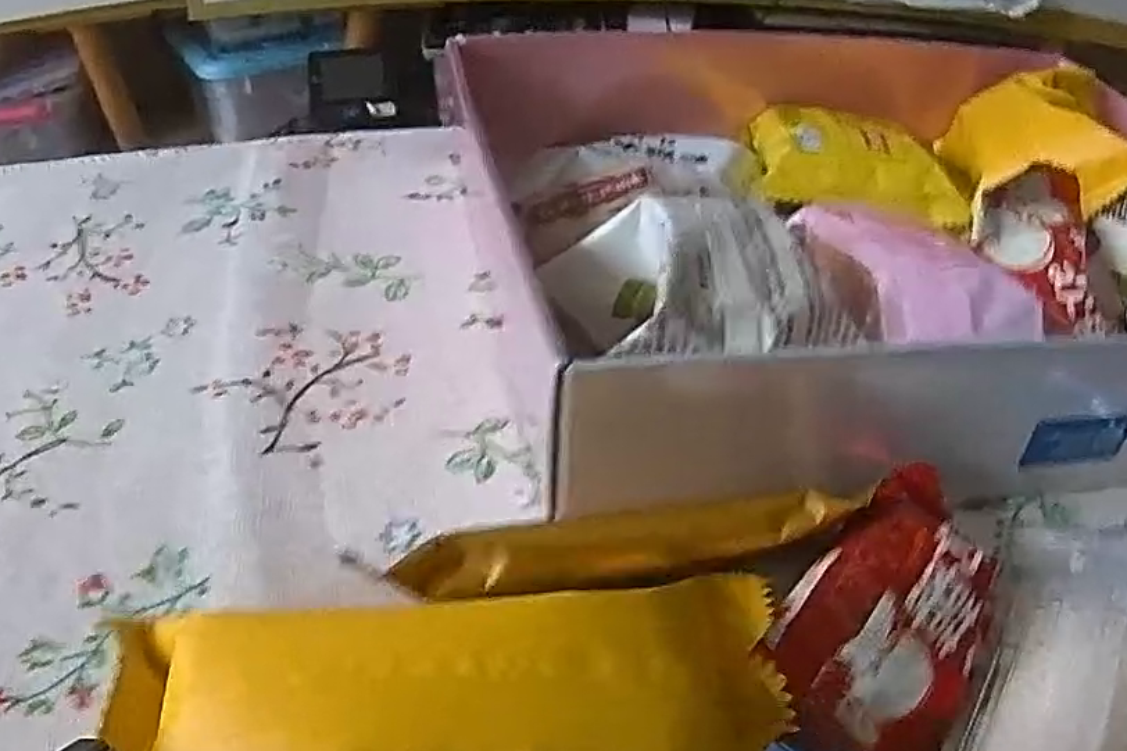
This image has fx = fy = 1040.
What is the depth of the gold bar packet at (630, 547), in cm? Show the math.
Actual size ≈ 8.0 cm
Edges: (392, 579), (846, 520)
Apparent size = √((846 - 392)² + (579 - 520)²) = 458 px
Depth = focal length × actual size / apparent size = 1040 × 8.0 / 458 = 18.2 cm
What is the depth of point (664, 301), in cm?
19.8
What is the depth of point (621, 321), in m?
0.238
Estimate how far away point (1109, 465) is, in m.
0.208
